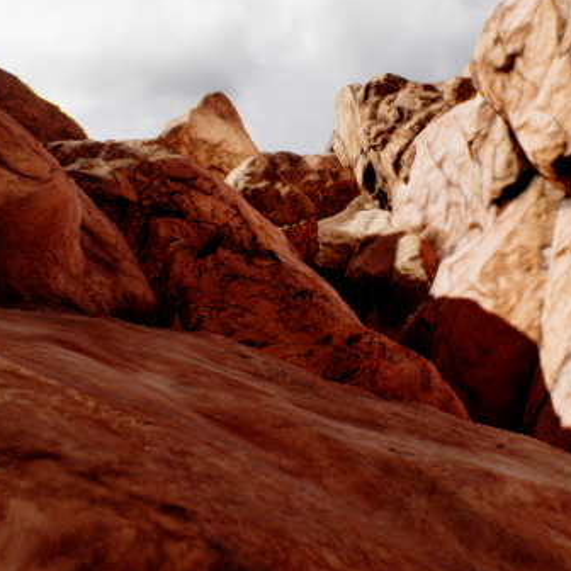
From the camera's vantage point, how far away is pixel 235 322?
1547 centimetres

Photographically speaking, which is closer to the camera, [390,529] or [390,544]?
[390,544]

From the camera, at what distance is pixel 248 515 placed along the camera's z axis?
8.94ft

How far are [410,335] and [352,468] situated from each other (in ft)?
67.7

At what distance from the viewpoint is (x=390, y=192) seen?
1926 inches

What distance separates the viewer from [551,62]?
1798cm

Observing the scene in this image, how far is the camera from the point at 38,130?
110 feet

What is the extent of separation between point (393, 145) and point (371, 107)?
12.2m

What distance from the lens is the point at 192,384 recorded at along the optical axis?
497cm

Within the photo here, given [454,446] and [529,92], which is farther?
[529,92]

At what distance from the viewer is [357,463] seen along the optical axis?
4.61 m

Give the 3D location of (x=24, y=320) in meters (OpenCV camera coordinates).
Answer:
(-2.43, 0.29, 5.27)

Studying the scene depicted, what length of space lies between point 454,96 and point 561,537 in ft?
147

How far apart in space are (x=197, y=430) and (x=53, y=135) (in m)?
34.9

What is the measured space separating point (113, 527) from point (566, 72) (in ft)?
62.9

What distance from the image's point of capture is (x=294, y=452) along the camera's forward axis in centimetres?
430

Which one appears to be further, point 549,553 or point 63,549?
point 549,553

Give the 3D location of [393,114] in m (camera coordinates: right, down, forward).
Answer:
(10.13, -16.06, 48.88)

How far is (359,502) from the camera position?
13.4ft

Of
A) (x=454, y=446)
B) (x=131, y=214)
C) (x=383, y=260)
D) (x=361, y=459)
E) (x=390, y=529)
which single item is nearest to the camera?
(x=390, y=529)

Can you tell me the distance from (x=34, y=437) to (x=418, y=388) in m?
13.8

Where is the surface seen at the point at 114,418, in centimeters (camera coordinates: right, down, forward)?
(-83, 64, 281)

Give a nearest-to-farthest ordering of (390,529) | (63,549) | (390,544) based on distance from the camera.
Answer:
(63,549) → (390,544) → (390,529)
